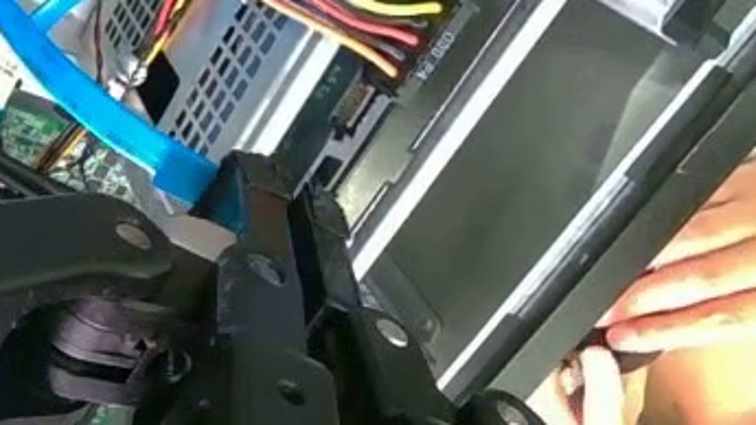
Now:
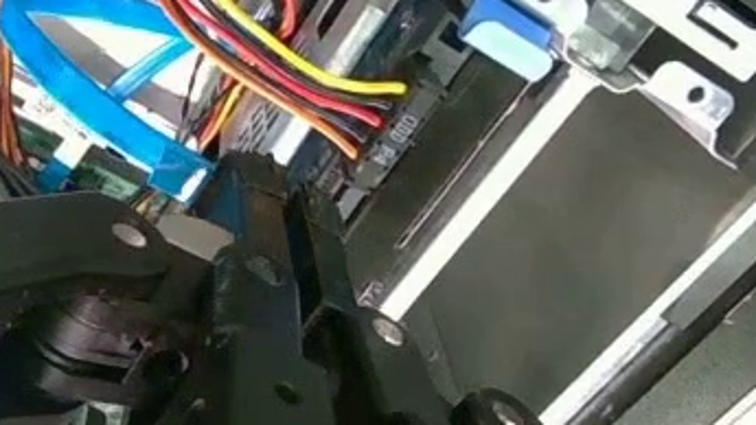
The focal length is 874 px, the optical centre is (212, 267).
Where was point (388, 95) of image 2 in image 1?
[426, 15]
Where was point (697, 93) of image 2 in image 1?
out of view
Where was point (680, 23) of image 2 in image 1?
out of view
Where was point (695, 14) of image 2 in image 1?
out of view
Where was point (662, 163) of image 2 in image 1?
[573, 38]
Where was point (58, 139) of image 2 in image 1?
out of view
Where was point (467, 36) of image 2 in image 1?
out of view
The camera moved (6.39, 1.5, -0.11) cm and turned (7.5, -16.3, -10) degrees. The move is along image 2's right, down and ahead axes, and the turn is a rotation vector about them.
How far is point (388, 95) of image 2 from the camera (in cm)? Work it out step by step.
Match in image 1: (426, 15)
Lens distortion: small
With the camera's turn undone = (426, 15) rotated by (-7.5, 16.3, 10) degrees = (743, 179)
Disparity in x = 743 - 388 = 355 px
Pixels from centre = 743 - 212 = 531 px
Depth = (focal length × move right - pixels from centre × move ahead) / disparity = (874 × 6.39 - 531 × (-0.11)) / 355 = (5584.86 - (-58.41)) / 355 = 5643.27 / 355 = 15.9 cm
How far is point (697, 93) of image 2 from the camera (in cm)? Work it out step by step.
Match in image 1: out of view, so can't triangulate
Depth ≈ 15.8 cm
